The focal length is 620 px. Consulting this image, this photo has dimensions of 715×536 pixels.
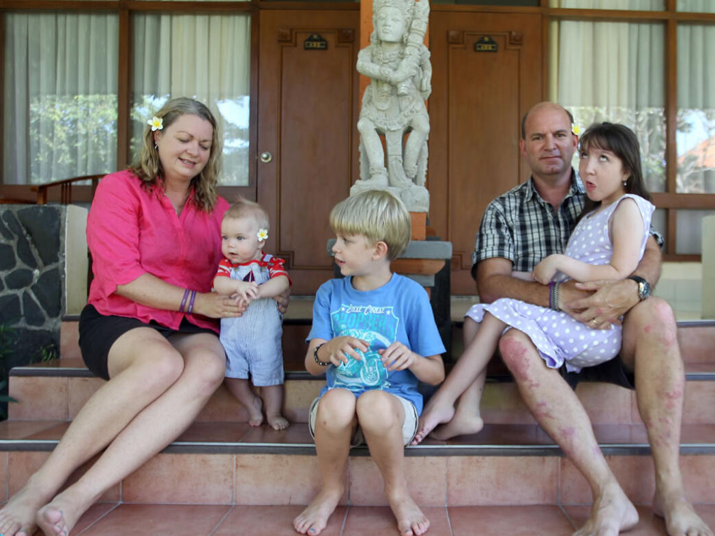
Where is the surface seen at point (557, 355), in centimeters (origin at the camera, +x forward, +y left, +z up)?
(199, -65, -29)

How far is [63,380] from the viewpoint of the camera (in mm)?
2493

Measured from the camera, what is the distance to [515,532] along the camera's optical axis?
179cm

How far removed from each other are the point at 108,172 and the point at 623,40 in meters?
4.43

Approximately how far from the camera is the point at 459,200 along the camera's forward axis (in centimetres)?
478

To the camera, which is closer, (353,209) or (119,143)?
(353,209)

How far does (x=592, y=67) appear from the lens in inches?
200

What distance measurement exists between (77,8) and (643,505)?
5.34m

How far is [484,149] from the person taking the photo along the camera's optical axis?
4785 millimetres

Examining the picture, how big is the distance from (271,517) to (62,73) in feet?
15.2

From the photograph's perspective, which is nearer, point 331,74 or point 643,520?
point 643,520

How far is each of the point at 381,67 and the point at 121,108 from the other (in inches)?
122

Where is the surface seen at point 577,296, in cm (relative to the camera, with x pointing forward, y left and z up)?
(200, -72, -9)

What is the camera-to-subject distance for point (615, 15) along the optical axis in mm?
4988

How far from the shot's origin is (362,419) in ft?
5.81

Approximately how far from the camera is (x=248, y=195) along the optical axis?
491 cm

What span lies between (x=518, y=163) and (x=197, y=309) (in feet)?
10.8

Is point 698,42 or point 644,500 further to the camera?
point 698,42

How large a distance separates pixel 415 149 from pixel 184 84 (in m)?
3.02

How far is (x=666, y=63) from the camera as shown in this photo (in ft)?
16.6

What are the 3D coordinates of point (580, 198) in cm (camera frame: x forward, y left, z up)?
(251, -92, 28)
